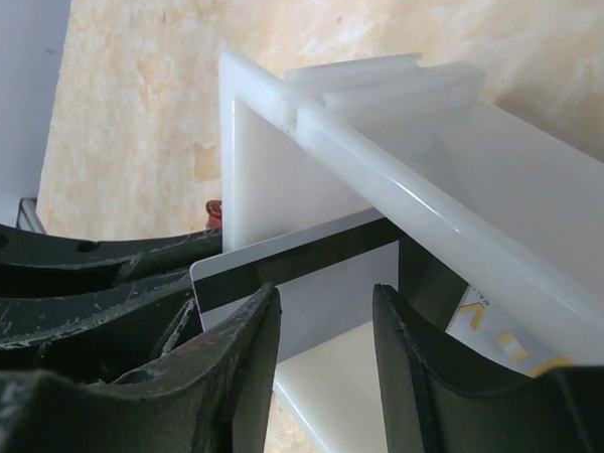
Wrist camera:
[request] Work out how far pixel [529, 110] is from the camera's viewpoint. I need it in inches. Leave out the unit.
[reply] 6.6
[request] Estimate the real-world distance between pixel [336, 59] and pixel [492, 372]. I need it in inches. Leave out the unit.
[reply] 7.9
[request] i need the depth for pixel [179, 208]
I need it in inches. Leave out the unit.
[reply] 13.9
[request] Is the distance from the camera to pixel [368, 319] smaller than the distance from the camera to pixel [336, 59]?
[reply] Yes
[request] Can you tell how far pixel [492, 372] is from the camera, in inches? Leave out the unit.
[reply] 2.8
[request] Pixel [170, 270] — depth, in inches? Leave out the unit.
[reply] 7.1
